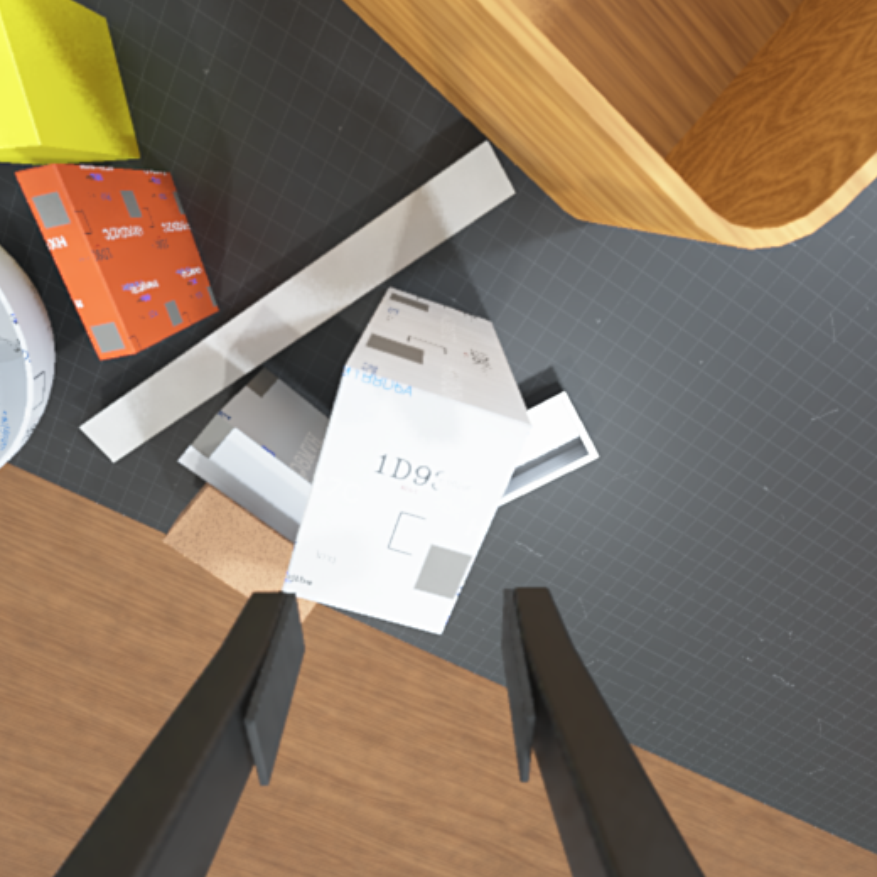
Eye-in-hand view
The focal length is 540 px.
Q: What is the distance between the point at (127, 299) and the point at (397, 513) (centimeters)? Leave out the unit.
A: 15.1
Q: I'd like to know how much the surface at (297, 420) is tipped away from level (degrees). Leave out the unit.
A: 90
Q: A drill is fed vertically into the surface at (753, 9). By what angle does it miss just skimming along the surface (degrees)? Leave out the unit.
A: 90
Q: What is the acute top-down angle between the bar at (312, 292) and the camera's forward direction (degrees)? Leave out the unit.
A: 57
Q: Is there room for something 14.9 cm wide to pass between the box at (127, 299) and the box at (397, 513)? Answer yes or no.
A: no
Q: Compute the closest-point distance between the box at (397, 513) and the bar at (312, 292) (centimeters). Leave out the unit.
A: 0.6
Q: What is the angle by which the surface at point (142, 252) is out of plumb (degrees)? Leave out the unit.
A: 0
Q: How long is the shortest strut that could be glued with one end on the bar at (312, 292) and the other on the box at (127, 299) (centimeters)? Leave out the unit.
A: 0.9
